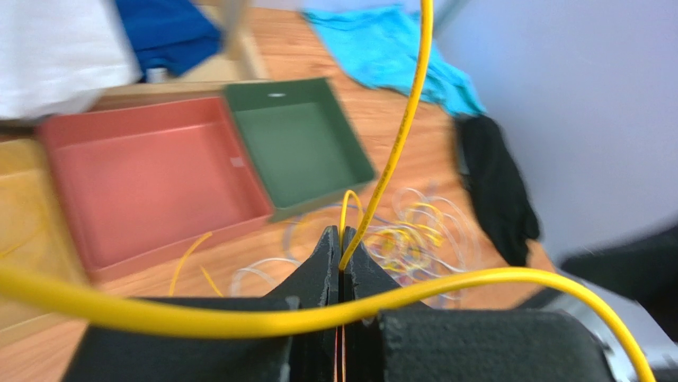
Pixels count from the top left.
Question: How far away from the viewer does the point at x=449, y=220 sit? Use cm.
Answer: around 65.1 centimeters

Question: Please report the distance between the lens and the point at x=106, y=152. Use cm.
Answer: around 43.2 centimeters

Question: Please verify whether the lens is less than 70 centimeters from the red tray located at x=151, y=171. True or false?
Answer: true

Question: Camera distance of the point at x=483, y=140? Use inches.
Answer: around 28.3 inches

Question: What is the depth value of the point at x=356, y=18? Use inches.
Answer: around 29.7 inches

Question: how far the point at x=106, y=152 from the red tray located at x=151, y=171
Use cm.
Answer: around 5.6 centimeters

